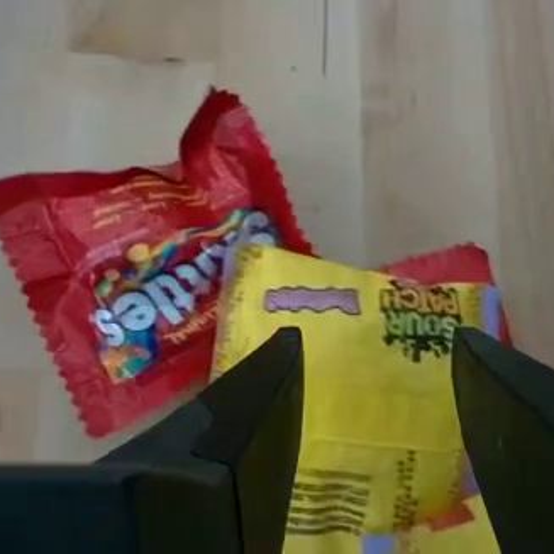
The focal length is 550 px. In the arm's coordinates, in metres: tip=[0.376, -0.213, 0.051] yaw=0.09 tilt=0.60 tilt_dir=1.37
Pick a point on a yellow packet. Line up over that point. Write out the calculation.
Yellow packet: pixel (360, 327)
Spot straight below the gripper: (354, 355)
Gap right in the picture ≈ 0.002 m
Gap up in the picture ≈ 0.007 m
Picture right, in the arm's axes = (cos(yaw), sin(yaw)) = (cos(0.09), sin(0.09)) = (0.996, 0.090)
Picture up, in the arm's axes = (-sin(yaw), cos(yaw)) = (-0.090, 0.996)
Move = gap right * picture right + gap up * picture up = 0.002 * (0.996, 0.090) + 0.007 * (-0.090, 0.996) = (0.001, 0.007) m
New position = tip + move = (0.376, -0.213) + (0.001, 0.007) = (0.377, -0.206) m
Distance to move = sqrt(0.001^2 + 0.007^2) = 0.007 m
Lined up before moving (within 0.02 m)? 0.007 < 0.02, so yes
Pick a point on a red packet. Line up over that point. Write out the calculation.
Red packet: pixel (131, 285)
Spot straight below the gripper: (354, 355)
Gap right in the picture ≈ -0.055 m
Gap up in the picture ≈ 0.018 m
Picture right, in the arm's axes = (cos(yaw), sin(yaw)) = (cos(0.09), sin(0.09)) = (0.996, 0.090)
Picture up, in the arm's axes = (-sin(yaw), cos(yaw)) = (-0.090, 0.996)
Move = gap right * picture right + gap up * picture up = -0.055 * (0.996, 0.090) + 0.018 * (-0.090, 0.996) = (-0.056, 0.013) m
New position = tip + move = (0.376, -0.213) + (-0.056, 0.013) = (0.320, -0.200) m
Distance to move = sqrt((-0.056)^2 + 0.013^2) = 0.057 m
Lined up before moving (within 0.02 m)? 0.057 >= 0.02, so no
